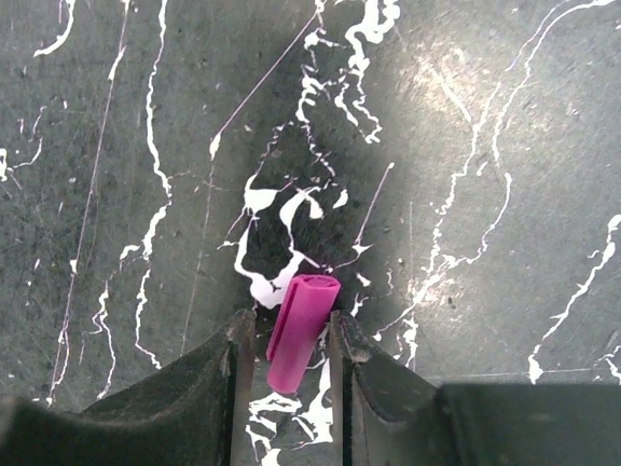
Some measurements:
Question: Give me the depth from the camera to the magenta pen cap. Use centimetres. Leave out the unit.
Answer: 14.5

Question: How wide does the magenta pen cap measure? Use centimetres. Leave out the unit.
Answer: 1.4

